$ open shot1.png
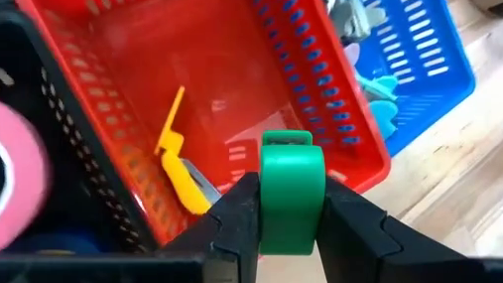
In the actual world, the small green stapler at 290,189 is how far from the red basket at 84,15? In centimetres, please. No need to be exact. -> ~14 cm.
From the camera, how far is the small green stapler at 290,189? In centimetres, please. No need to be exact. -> ~9 cm.
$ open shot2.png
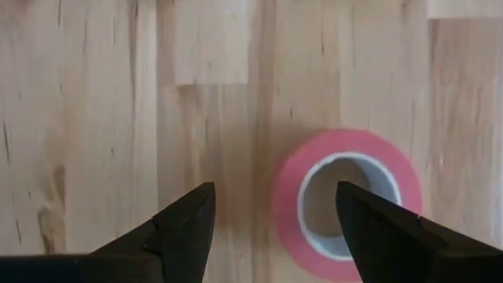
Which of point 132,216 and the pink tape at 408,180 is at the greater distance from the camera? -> Point 132,216.
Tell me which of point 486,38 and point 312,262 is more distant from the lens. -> Point 486,38.
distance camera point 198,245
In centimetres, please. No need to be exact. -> ~8 cm.
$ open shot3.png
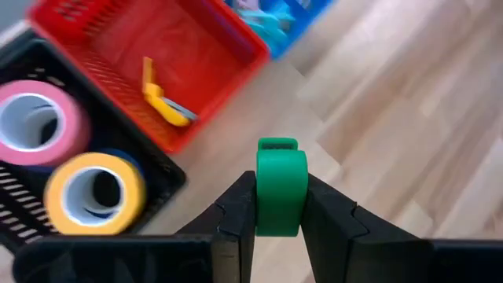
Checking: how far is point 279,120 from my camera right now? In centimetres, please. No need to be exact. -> ~27 cm.
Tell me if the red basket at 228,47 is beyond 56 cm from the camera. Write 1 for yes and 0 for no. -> 0
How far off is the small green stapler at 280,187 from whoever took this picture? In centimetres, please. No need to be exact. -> ~9 cm.
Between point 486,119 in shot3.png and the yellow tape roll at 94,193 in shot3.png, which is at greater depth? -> Point 486,119 in shot3.png.
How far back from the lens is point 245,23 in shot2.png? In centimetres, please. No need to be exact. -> ~14 cm.
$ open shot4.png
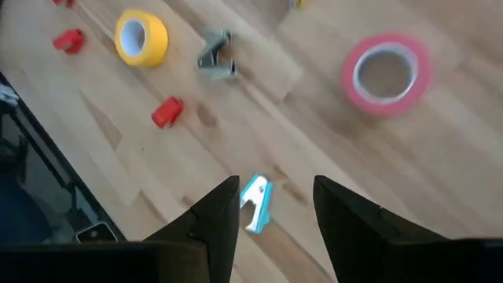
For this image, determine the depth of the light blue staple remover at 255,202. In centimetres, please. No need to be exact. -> ~28 cm.
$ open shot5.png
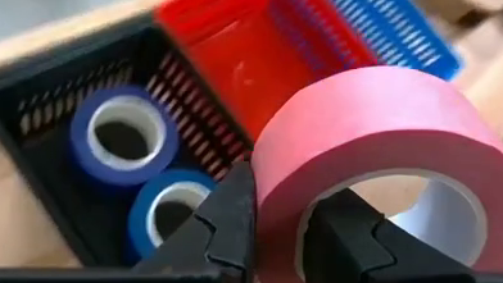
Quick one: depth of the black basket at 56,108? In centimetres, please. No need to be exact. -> ~24 cm.
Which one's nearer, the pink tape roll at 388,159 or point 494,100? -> The pink tape roll at 388,159.
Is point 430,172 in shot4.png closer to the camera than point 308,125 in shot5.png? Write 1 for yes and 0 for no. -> 0
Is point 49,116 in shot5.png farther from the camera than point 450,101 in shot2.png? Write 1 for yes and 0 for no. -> 1
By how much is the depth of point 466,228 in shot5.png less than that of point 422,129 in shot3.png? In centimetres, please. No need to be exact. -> 20 cm.
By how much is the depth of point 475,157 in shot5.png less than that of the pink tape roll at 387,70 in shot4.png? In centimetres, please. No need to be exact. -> 13 cm.
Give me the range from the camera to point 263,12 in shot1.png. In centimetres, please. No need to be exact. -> ~18 cm.
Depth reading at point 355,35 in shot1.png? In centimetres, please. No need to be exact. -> ~21 cm.
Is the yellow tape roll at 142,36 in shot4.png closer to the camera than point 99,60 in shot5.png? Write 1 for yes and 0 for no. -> 0
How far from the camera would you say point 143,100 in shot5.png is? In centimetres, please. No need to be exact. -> ~25 cm.
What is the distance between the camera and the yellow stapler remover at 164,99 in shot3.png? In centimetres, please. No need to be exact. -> ~23 cm.
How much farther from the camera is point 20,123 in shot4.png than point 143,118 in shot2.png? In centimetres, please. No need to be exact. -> 34 cm.
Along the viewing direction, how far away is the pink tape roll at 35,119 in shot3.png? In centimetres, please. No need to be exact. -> ~20 cm.
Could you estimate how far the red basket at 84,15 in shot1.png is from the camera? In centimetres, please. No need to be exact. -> ~16 cm.
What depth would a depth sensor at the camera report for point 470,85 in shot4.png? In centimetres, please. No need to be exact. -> ~19 cm.
